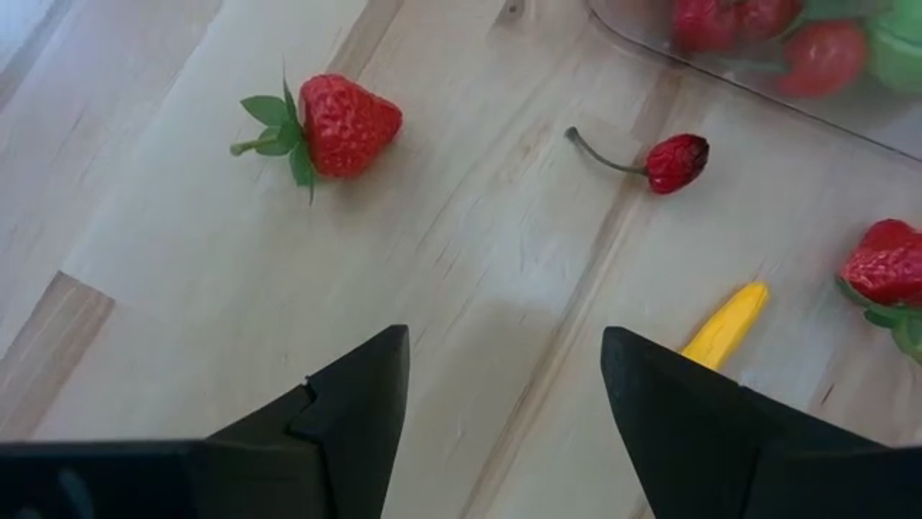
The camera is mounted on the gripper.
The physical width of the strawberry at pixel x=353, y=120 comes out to 3 cm.
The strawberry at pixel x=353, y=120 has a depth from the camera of 14 cm.
